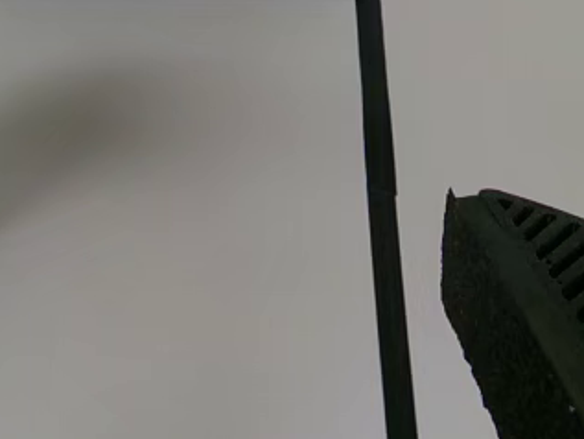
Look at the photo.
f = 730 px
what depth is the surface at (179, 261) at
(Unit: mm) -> 448 mm.
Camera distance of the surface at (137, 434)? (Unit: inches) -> 16.1 in.
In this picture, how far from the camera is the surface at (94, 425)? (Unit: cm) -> 40.9 cm.
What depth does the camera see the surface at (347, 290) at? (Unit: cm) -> 45.1 cm.
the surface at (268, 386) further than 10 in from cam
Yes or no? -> Yes.
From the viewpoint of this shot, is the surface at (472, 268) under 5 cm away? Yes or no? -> No.
